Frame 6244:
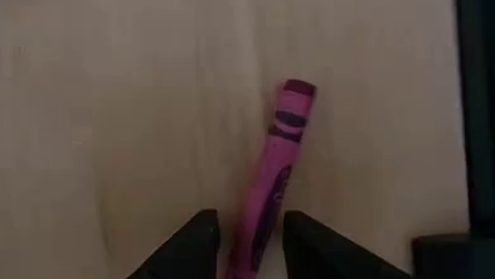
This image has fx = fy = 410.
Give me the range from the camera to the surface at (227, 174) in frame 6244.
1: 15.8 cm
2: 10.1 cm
2
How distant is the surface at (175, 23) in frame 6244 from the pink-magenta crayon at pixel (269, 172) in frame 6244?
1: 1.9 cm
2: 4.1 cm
2
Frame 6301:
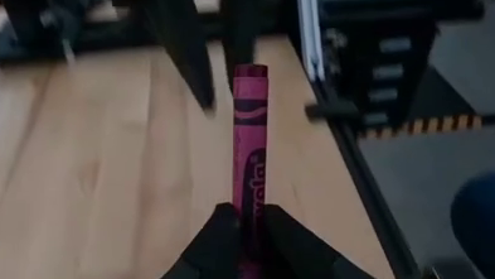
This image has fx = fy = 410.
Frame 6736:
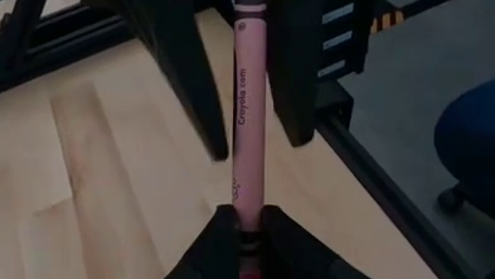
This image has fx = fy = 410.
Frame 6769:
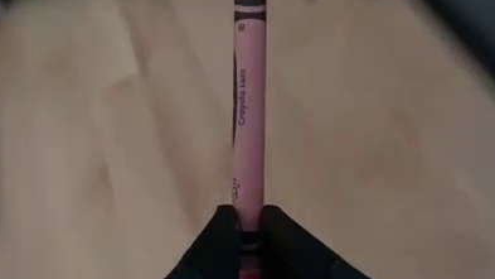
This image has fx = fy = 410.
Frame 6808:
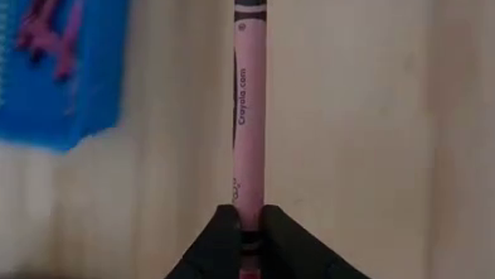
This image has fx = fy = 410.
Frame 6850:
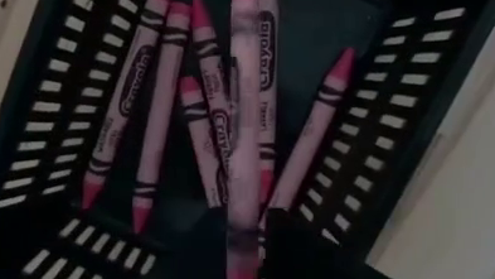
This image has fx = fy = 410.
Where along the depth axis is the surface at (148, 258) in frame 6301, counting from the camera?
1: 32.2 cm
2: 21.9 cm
1
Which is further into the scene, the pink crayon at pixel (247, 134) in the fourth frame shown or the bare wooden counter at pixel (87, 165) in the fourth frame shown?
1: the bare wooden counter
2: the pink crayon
1
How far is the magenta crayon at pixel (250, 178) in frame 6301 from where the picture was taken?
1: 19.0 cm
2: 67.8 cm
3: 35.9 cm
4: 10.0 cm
4
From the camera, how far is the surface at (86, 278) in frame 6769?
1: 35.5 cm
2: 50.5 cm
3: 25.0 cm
3
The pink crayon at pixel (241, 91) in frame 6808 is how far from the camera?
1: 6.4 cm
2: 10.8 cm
2
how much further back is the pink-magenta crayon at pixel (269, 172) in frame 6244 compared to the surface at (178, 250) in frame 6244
2.2 cm
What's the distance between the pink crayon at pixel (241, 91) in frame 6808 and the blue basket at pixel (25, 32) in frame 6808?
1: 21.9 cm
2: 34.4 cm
1
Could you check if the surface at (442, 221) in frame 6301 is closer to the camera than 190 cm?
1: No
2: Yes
2
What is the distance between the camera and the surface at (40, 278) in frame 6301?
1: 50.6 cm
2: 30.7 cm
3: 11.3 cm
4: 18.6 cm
2
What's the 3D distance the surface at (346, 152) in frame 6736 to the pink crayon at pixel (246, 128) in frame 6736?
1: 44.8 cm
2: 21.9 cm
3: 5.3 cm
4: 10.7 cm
2
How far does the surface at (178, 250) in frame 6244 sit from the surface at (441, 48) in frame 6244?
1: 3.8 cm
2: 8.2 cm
2
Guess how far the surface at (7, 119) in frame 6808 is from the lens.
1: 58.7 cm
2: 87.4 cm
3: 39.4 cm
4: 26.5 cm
4
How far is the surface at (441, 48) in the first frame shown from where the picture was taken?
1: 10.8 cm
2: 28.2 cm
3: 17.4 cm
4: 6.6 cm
1
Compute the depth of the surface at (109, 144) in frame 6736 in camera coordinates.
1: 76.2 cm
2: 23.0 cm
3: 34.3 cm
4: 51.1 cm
3
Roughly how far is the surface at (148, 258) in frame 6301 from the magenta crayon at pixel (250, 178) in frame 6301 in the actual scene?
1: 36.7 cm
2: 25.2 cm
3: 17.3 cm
2
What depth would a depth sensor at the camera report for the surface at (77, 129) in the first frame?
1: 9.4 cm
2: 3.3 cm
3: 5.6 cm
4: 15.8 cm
1
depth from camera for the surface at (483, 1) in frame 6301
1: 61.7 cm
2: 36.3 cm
1
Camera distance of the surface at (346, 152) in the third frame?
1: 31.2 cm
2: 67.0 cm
1
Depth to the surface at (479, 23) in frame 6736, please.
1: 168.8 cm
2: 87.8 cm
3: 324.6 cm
1
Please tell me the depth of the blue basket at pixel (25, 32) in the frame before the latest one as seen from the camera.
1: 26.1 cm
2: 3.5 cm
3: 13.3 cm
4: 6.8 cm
1
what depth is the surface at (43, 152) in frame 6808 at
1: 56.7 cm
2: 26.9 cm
2
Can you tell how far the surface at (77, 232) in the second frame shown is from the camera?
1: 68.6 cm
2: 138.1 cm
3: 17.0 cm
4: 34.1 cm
4
